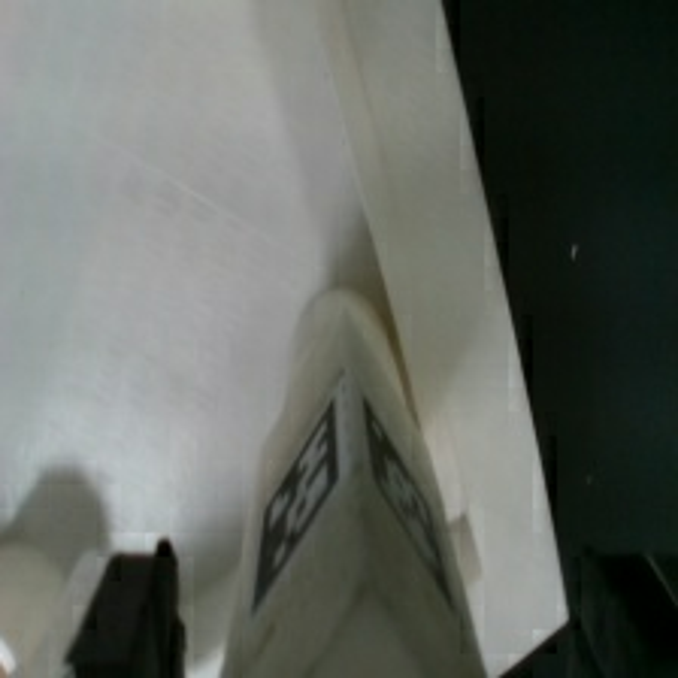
So which is further, the leg at 349,485 or pixel 313,231?
pixel 313,231

So which is further, pixel 609,158 or pixel 452,646?
pixel 609,158

So which is further, pixel 425,398 or pixel 597,349?
pixel 597,349

So which is further, pixel 98,603 or pixel 488,649?
pixel 488,649

